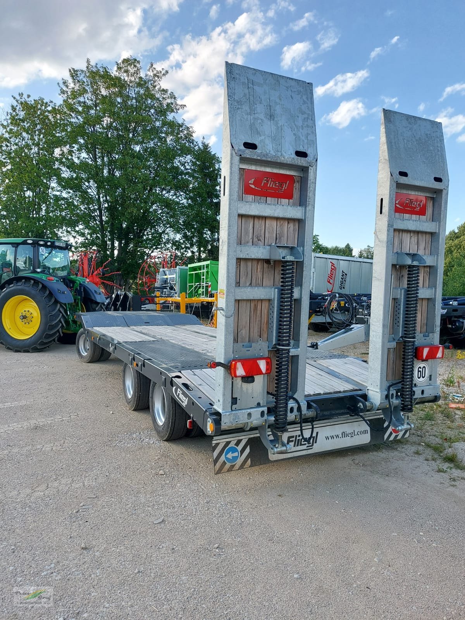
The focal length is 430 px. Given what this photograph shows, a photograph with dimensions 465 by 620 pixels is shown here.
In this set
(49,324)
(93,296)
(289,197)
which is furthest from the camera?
(93,296)

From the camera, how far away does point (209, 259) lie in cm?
2325

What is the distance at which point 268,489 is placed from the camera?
3533 mm

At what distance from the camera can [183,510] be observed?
3156 mm

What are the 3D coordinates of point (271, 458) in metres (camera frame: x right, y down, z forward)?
(0.31, 1.17, 3.36)

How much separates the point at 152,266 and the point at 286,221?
18.6 m

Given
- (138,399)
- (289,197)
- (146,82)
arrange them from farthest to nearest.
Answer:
(146,82)
(138,399)
(289,197)

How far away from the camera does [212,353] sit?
17.5 feet

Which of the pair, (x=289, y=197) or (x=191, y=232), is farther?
(x=191, y=232)

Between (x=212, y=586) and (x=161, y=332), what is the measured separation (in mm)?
5330

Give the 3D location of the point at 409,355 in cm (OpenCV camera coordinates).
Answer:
(149, 39, 360)

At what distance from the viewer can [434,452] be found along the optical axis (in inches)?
172

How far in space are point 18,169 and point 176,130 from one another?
8025 mm

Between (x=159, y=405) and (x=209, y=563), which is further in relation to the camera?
(x=159, y=405)

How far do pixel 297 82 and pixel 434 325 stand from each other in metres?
2.34

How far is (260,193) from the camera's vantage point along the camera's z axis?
10.1 ft

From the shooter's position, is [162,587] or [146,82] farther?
[146,82]

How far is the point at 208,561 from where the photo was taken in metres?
2.59

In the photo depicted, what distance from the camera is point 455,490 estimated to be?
3584mm

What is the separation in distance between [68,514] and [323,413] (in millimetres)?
2127

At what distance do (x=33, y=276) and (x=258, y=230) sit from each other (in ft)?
26.3

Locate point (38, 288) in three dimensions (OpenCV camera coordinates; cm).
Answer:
(-435, -49, 955)

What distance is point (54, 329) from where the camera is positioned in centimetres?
932
